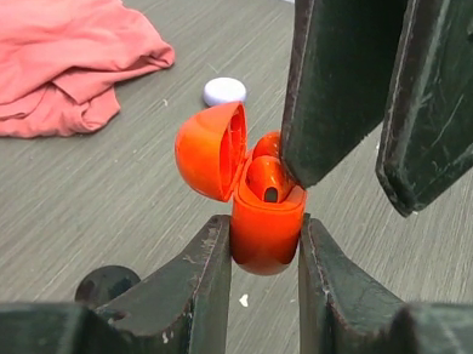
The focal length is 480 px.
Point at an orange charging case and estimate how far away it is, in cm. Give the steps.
Position in the image: (216, 167)
Edge pixels: (202, 110), (293, 255)
Size in pixels = √((293 - 202)² + (255 - 110)²) = 171 px
Physical size ≈ 4.8 cm
Distance = focal length · physical size / size in pixels = 480 · 4.8 / 171 = 13.5 cm
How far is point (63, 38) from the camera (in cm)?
60.2
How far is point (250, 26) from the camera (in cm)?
69.6
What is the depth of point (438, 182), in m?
0.093
